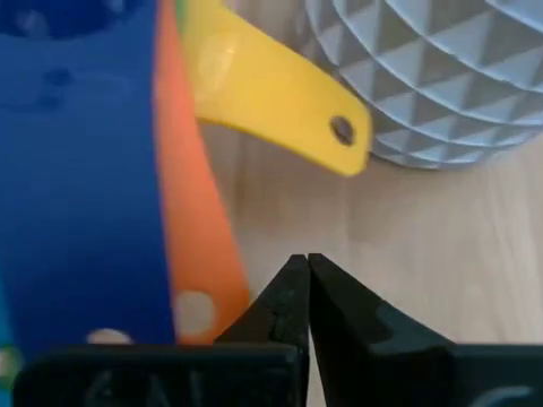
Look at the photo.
Can you tell how far point column 438, row 278 is from the camera? [mm]
Answer: 160 mm.
Give the depth of point column 321, row 83 relative to the camera. [mm]
Answer: 120 mm.
please estimate depth for point column 139, row 318
[mm]
Answer: 77 mm.
Checking: how far is point column 468, row 149 from my camera right now? [mm]
Answer: 144 mm.
Please verify whether the lens is less than 190 mm from point column 309, row 114. Yes or no?
Answer: Yes.
So which is further, point column 144, row 335 or point column 263, row 260?
Answer: Point column 263, row 260.
Distance from point column 438, row 278 to point column 309, row 114? [mm]
Answer: 97 mm.
Point column 468, row 149 and point column 144, row 335: distance? [mm]
Answer: 134 mm.
